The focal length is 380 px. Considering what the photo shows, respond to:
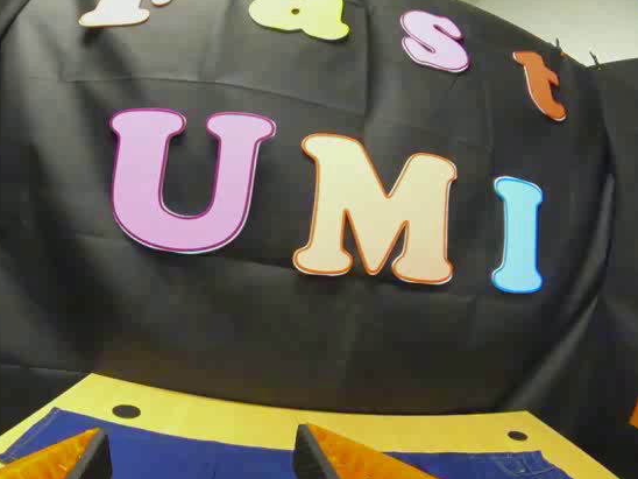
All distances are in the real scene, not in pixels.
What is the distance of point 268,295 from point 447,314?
372 millimetres

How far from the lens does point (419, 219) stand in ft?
2.32

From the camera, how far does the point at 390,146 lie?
27.64 inches

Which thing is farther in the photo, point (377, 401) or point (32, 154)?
point (377, 401)

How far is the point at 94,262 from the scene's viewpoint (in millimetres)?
570

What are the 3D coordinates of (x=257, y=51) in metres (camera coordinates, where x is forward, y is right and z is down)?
(0.648, -0.090, -0.422)

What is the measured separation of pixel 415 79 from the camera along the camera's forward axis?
2.387ft

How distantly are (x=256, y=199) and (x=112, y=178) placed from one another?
263mm

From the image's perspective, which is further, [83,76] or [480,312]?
[480,312]

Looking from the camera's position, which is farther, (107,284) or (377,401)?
(377,401)

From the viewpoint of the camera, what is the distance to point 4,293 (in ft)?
1.67

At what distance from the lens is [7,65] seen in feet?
1.66

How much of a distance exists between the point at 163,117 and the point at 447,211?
1.891ft

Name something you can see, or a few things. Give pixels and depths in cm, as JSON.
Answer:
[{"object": "wooden table", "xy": [206, 413], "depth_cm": 56.5}]

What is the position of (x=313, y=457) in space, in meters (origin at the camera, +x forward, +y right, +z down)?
(0.114, 0.004, 0.087)

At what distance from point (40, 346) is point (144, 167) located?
17.49 inches

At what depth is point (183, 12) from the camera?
616 mm

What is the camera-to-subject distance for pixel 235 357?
63.0 cm
